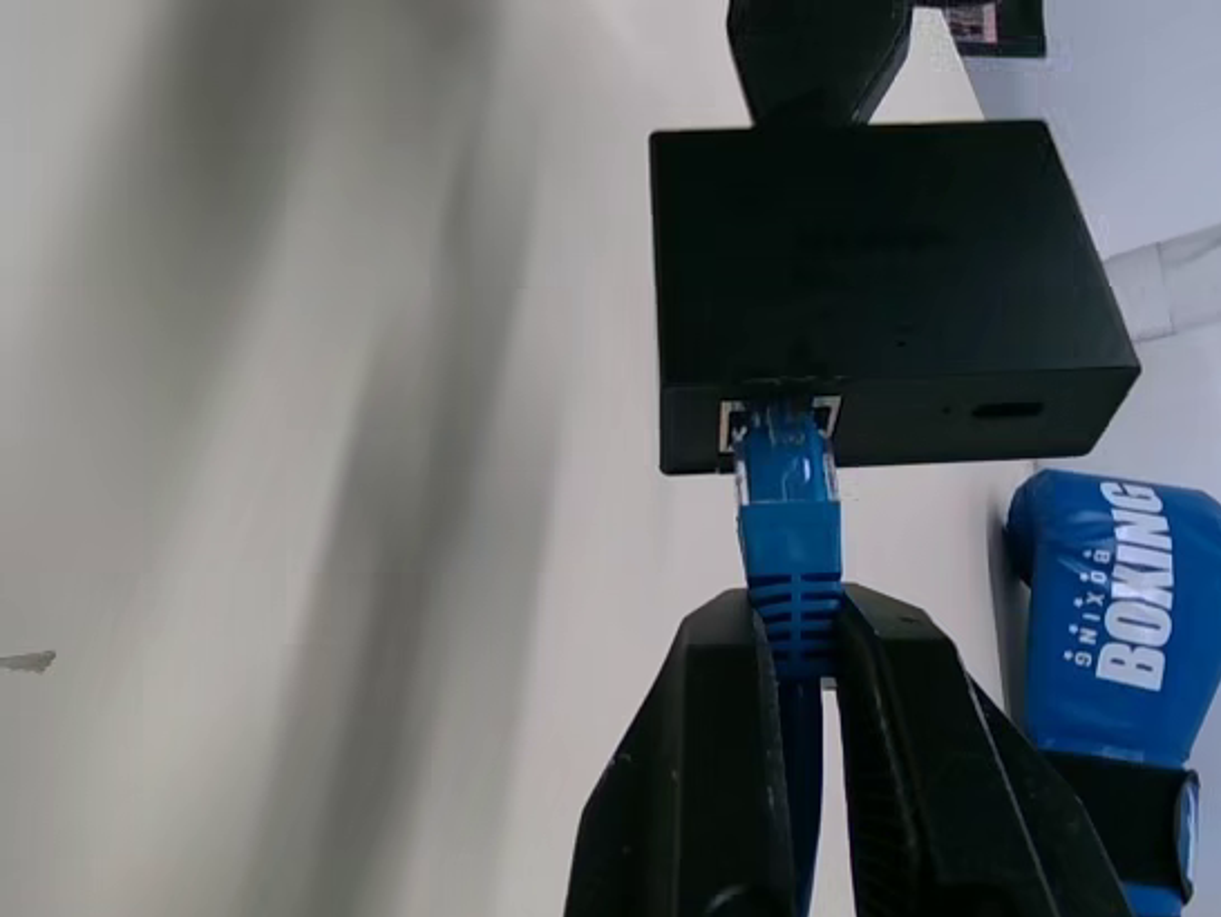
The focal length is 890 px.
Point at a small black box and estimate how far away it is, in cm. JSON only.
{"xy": [906, 273], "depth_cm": 10.6}
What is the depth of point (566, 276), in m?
0.243
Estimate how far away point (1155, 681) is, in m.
0.471
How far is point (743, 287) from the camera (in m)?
0.106
